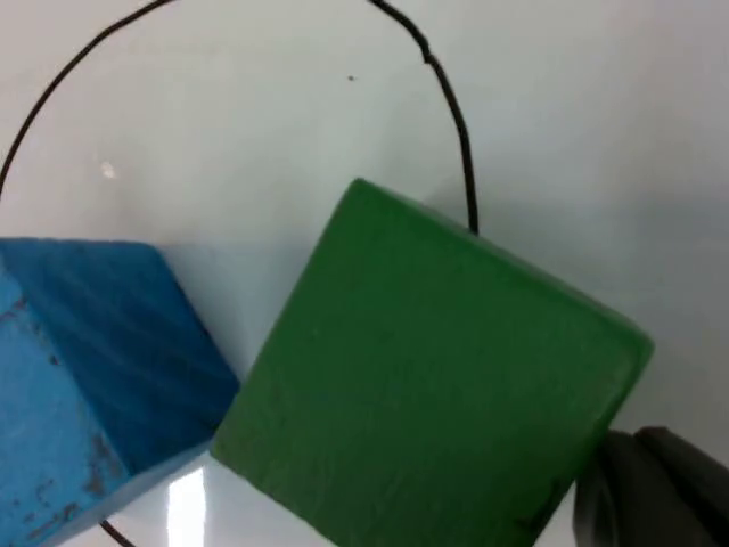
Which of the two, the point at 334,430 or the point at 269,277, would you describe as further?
the point at 269,277

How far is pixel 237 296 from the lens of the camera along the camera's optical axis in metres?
0.170

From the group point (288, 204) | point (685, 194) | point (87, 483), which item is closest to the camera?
point (87, 483)

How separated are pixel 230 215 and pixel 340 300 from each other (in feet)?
0.261

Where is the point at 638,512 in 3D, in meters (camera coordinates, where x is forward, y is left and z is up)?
(0.090, -0.035, -0.028)

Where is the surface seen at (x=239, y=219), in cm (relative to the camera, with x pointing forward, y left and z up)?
(17.0, 3.0, 1.8)

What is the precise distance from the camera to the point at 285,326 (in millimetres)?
101

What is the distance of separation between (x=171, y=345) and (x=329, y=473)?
2.68 inches

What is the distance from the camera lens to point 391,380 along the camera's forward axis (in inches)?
3.80

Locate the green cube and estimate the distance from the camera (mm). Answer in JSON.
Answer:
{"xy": [427, 377], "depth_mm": 95}

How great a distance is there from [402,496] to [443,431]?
0.42 inches

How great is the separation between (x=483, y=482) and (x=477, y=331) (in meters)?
0.020

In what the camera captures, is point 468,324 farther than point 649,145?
No

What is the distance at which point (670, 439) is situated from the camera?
11.4cm

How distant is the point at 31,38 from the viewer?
0.186m

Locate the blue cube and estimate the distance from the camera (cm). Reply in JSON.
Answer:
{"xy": [97, 365], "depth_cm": 12.7}

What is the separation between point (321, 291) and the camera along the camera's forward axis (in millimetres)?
100

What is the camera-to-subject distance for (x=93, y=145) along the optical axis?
181 mm

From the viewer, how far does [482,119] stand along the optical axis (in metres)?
0.153
